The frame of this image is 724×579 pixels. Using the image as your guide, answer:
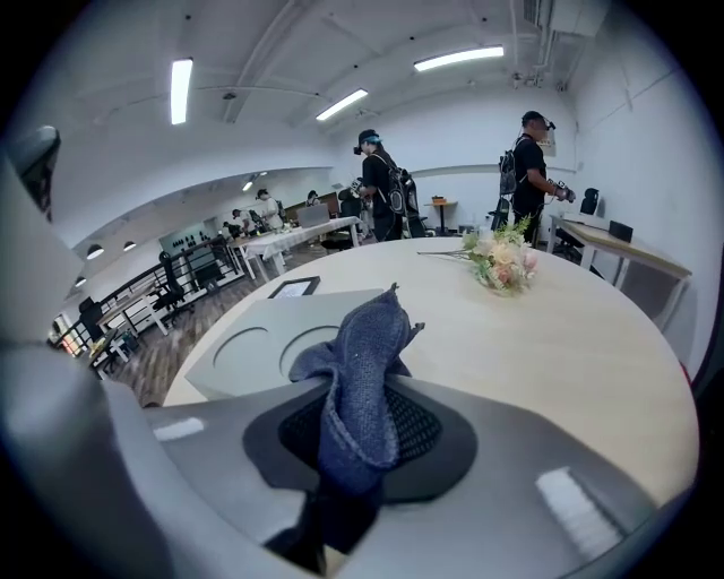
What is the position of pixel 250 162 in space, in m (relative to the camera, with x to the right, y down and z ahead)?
(-2.476, -2.810, 2.862)

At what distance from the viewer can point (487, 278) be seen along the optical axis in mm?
302

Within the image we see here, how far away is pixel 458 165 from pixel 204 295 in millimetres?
5891

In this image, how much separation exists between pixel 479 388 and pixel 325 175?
634.2 centimetres

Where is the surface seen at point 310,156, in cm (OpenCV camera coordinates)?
(-141.7, -364.8, 390.6)

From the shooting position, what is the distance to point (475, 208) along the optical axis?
10.356ft

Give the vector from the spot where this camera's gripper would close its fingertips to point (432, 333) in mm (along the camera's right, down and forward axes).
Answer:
(109, 12, 123)

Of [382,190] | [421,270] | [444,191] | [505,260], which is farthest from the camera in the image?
[444,191]

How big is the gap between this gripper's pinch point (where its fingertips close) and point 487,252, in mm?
341

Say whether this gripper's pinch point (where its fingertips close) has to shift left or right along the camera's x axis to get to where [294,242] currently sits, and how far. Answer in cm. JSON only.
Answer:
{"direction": "left", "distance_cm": 67.9}

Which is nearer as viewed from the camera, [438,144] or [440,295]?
[440,295]

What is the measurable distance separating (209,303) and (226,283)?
78.1 cm

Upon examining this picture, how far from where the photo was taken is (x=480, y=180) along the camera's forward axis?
2787mm

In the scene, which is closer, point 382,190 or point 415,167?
point 382,190

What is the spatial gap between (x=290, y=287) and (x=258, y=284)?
2.91 meters

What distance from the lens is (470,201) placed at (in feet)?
10.38

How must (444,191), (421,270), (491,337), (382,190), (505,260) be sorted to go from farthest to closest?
1. (444,191)
2. (382,190)
3. (421,270)
4. (505,260)
5. (491,337)

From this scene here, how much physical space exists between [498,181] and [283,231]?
4.07m

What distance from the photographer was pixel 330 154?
432.7 cm

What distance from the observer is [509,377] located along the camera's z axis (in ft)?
0.46

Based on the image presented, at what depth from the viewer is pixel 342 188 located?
16.154 feet

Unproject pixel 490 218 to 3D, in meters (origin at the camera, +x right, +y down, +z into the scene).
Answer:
(2.825, -1.527, 3.055)

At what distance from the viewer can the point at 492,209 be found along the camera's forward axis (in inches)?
115.66

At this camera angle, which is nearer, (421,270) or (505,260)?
(505,260)

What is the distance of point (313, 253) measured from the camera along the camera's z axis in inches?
160.79

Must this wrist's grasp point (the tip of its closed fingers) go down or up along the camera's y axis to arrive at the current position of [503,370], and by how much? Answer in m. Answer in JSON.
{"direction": "down", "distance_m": 0.041}

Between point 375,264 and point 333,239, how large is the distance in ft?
7.21
